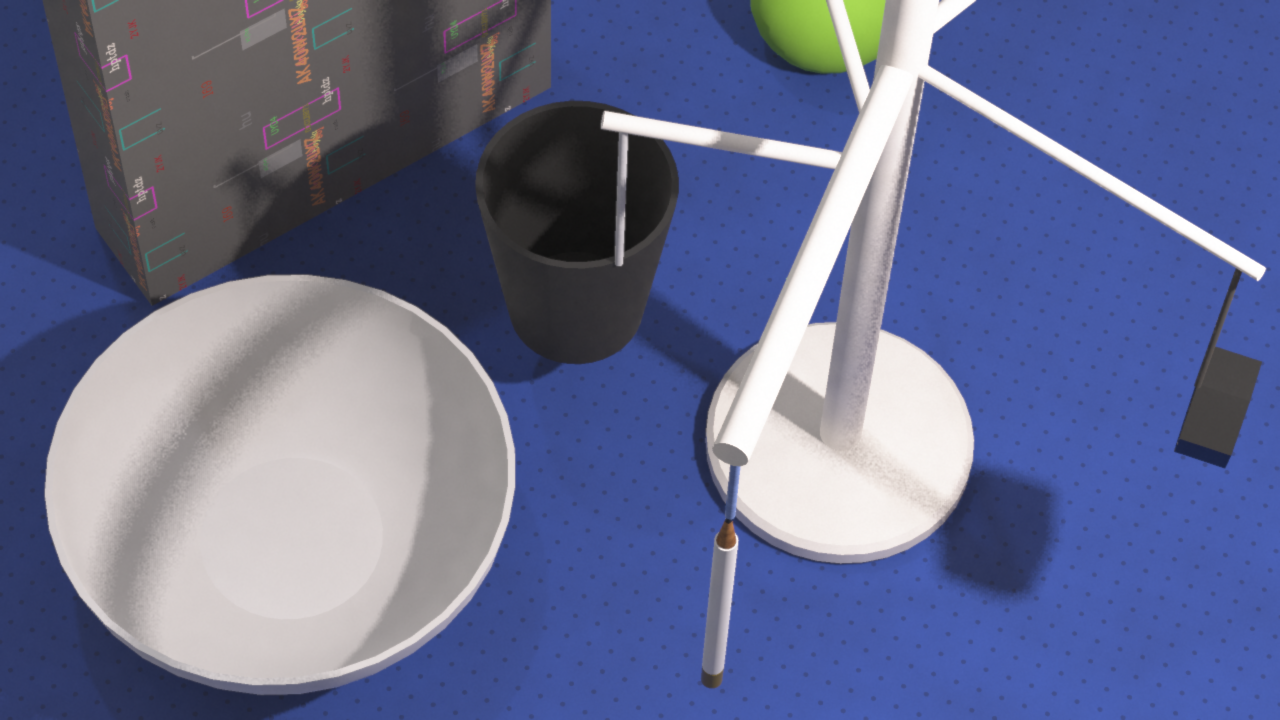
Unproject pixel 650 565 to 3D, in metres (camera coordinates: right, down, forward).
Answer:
(0.005, 0.090, 1.323)

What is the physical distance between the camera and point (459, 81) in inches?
55.13

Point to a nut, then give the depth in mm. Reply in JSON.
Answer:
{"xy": [1218, 408], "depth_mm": 1126}

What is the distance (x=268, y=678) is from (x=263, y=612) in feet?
0.275

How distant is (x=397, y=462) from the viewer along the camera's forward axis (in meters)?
1.337

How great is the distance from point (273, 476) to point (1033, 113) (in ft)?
1.337

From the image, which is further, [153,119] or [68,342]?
[68,342]

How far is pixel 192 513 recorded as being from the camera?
132.4cm

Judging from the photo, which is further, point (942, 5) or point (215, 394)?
point (215, 394)

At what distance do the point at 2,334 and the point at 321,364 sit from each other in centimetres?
15.2

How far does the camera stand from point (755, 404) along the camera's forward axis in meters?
1.018

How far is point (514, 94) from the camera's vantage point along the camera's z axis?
4.719 feet

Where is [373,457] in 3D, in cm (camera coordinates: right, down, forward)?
(-11.8, 4.3, 134.0)

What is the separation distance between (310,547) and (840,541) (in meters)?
0.231

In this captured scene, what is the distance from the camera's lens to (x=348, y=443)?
52.89 inches

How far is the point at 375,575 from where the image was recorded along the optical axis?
131.2 cm

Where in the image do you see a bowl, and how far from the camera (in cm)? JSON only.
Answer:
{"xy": [280, 483], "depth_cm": 133.4}

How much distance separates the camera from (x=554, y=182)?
130.9cm

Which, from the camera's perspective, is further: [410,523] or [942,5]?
[410,523]
